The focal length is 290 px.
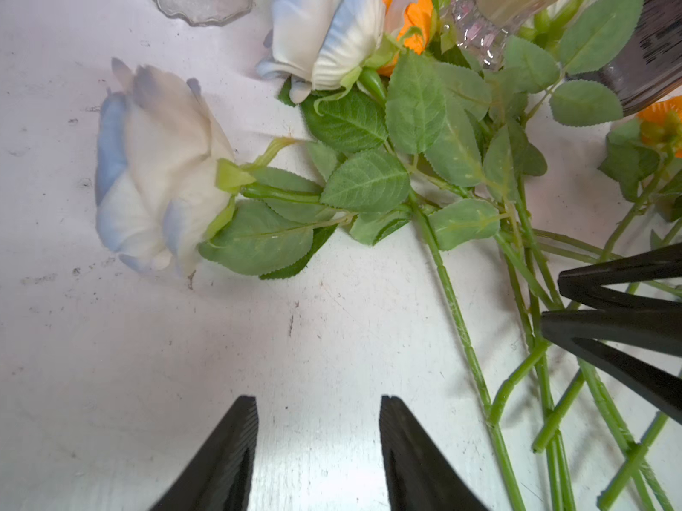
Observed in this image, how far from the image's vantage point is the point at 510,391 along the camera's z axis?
7.28 inches

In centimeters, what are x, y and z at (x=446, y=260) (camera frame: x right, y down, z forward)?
(7.1, 0.3, 20.5)

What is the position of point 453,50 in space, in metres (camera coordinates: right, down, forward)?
(0.071, -0.123, 0.190)

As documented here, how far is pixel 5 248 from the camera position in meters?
0.108

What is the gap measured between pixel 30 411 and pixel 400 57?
8.87 inches

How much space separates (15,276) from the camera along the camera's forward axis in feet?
0.352

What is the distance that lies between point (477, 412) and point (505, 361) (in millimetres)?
41

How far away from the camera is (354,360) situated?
0.162 meters

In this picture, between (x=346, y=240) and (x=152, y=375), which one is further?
(x=346, y=240)

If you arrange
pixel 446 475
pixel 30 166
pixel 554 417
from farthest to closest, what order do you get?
1. pixel 554 417
2. pixel 30 166
3. pixel 446 475

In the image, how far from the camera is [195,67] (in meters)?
0.158

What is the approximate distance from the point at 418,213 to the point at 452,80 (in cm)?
7.7

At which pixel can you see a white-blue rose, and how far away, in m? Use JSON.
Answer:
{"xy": [153, 177], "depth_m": 0.089}

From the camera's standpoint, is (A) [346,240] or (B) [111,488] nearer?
(B) [111,488]

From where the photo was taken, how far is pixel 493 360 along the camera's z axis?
203mm

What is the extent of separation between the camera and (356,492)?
0.483 ft

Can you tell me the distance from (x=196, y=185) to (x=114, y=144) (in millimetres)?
26

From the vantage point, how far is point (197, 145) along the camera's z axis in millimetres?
99
